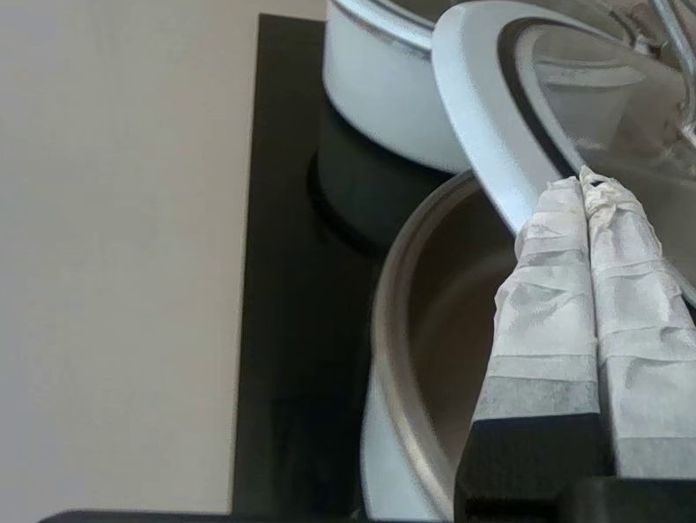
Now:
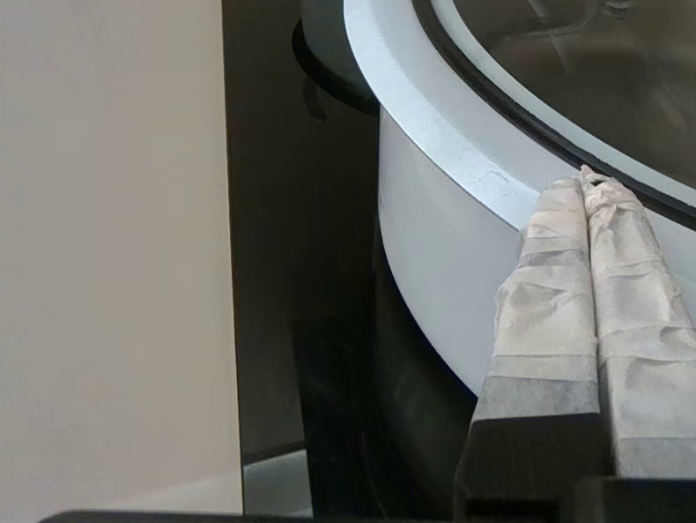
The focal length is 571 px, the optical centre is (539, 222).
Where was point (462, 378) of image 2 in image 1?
out of view
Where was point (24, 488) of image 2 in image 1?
out of view
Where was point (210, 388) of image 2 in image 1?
out of view
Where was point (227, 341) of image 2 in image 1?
out of view
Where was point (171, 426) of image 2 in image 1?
out of view
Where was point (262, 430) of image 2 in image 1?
out of view
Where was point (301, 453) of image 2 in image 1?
out of view
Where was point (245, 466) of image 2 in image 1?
out of view
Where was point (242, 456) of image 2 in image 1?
out of view
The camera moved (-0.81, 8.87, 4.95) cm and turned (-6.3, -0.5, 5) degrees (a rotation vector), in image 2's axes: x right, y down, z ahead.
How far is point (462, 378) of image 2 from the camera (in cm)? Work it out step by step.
In image 1: out of view, so can't triangulate
Depth by eye ≈ 21.0 cm
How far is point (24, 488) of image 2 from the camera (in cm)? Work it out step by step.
In image 1: out of view, so can't triangulate
Depth by eye ≈ 16.7 cm
